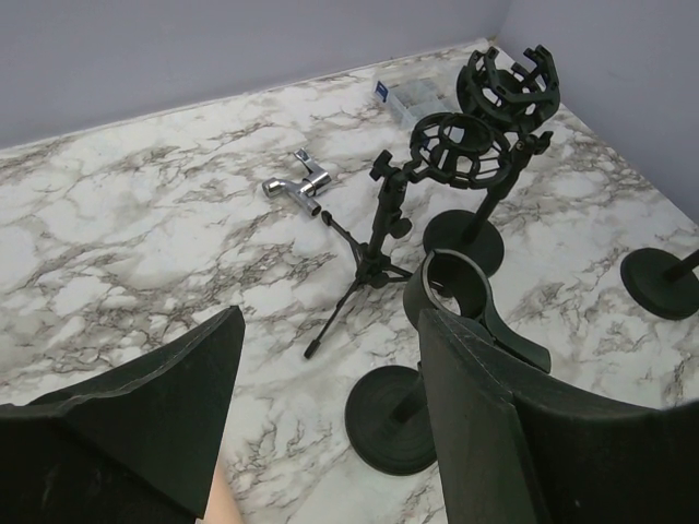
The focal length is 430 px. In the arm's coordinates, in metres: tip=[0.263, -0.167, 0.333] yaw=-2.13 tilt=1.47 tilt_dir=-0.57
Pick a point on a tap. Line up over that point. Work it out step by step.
Tap: at (314, 185)
Spot straight below the gripper: (297, 470)
Gap right in the image ~ -0.005 m (measured parallel to the ground, though from here the point appears right of the landing spot)
Gap up in the image ~ 0.344 m
Image right, in the arm's axes = (cos(yaw), sin(yaw)) = (cos(-2.13), sin(-2.13)) = (-0.531, -0.848)
Image up, in the arm's axes = (-sin(yaw), cos(yaw)) = (0.848, -0.531)
Move = gap right * image right + gap up * image up = -0.005 * (-0.531, -0.848) + 0.344 * (0.848, -0.531) = (0.294, -0.178) m
New position = tip + move = (0.263, -0.167) + (0.294, -0.178) = (0.557, -0.345) m
Distance to move = sqrt(0.294**2 + (-0.178)**2) = 0.344 m
Already lined up (within 0.02 m)? 0.344 >= 0.02, so no
